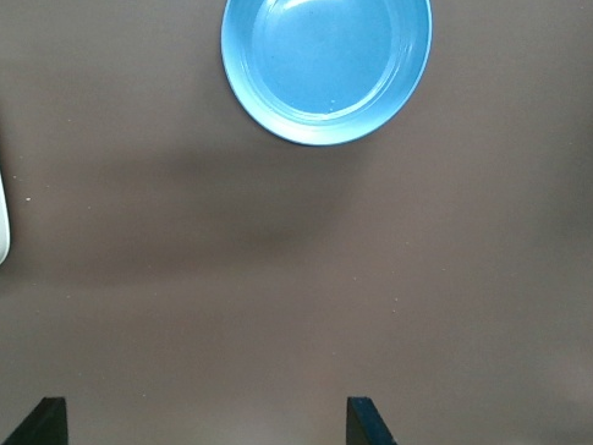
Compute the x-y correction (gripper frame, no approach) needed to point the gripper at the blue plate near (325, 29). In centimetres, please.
It's 9.4 cm right and 22.8 cm up in the gripper's frame.

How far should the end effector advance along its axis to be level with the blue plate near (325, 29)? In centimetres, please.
Close to 31.5 cm.

